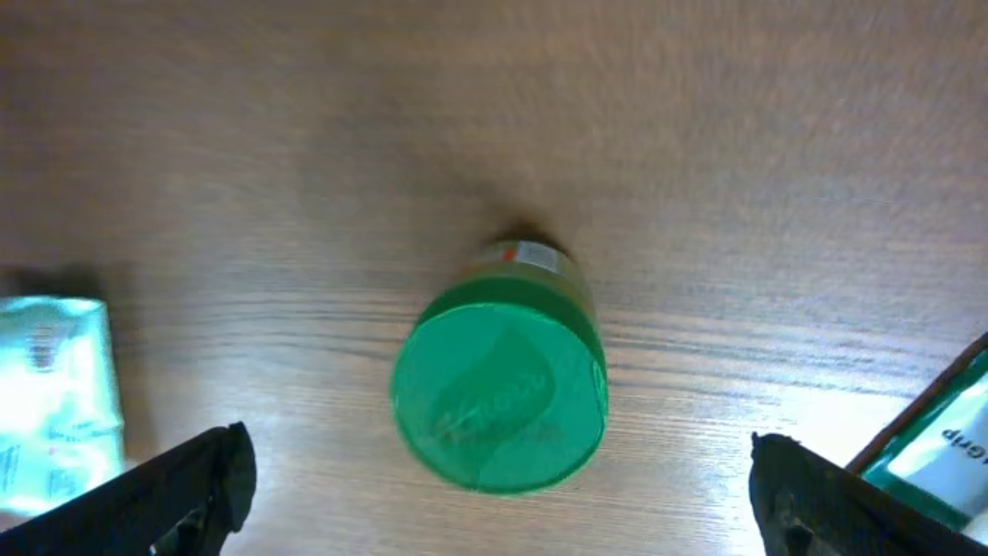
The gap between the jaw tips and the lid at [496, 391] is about 5.2 centimeters.
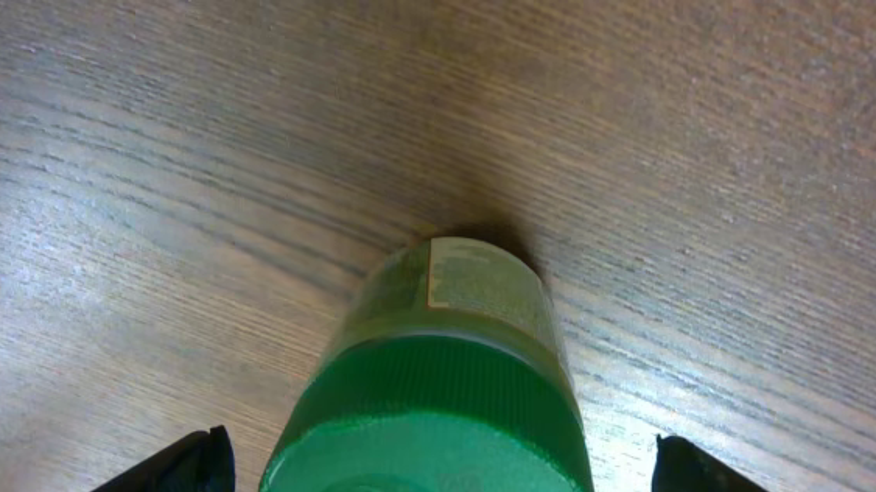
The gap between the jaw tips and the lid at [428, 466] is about 2.0 centimeters.
